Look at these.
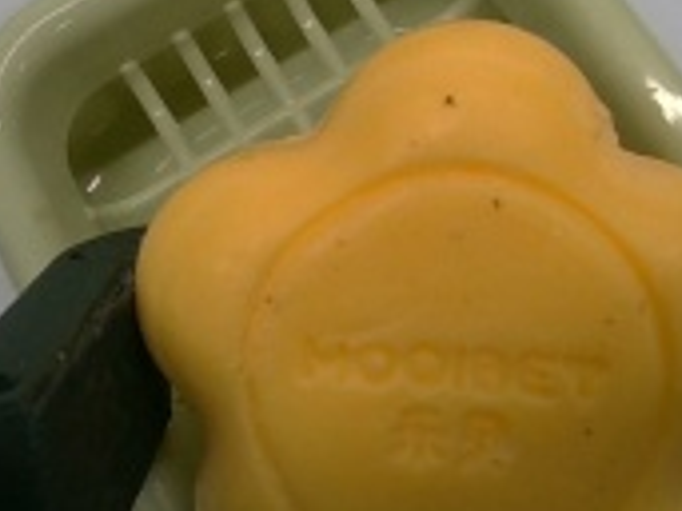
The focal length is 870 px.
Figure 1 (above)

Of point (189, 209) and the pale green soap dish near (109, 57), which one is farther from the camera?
The pale green soap dish near (109, 57)

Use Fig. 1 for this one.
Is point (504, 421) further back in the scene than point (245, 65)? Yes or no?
No

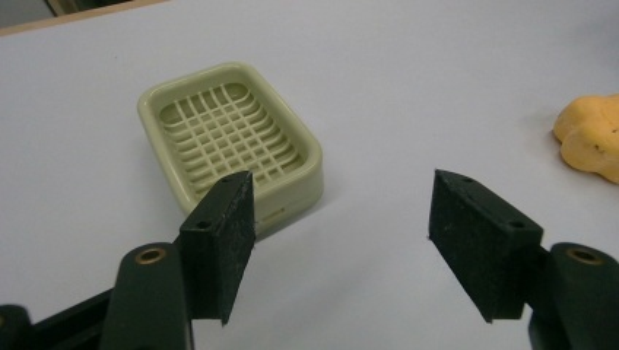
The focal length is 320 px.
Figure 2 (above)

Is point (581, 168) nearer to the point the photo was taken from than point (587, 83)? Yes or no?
Yes

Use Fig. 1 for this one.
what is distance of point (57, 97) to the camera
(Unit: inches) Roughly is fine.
5 in

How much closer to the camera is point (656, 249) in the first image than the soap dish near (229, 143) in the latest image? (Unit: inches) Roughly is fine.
5 in

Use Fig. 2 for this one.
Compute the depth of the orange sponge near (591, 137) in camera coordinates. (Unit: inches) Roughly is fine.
8 in

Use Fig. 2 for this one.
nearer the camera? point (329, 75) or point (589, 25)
Point (329, 75)

